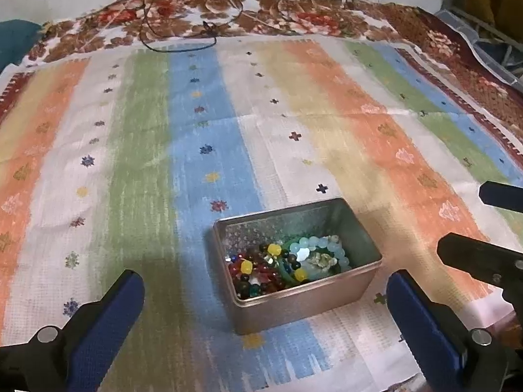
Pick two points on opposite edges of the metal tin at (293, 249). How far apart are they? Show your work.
True size ~ 11.0 cm
Edges: (282, 208), (313, 315)
Size in the image = sqrt((313 - 282)**2 + (315 - 208)**2) = 111 px
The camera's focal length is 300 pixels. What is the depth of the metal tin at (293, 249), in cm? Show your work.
Depth = focal length * true size / size in the image = 300 * 11.0 / 111 = 29.7 cm
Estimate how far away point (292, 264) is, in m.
0.308
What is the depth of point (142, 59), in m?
0.660
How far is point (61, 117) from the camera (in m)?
0.484
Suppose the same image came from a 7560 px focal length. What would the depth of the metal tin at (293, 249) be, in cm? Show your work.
Depth = focal length * true size / size in the image = 7560 * 11.0 / 111 = 749.2 cm
